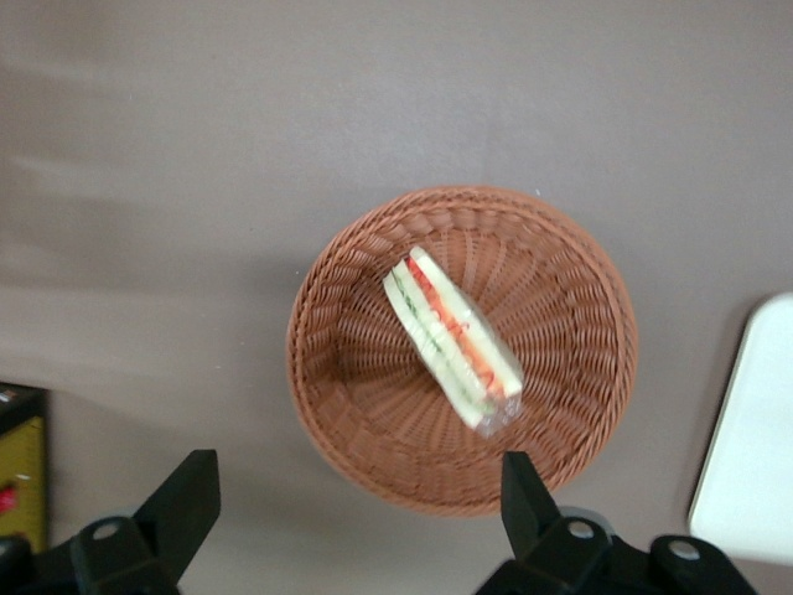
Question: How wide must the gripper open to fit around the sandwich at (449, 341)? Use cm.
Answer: 5.4 cm

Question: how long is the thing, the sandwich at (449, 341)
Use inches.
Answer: 6.1 in

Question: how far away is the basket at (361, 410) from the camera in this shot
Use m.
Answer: 0.459 m

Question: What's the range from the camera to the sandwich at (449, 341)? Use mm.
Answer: 352 mm

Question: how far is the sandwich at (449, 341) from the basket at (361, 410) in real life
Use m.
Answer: 0.149 m

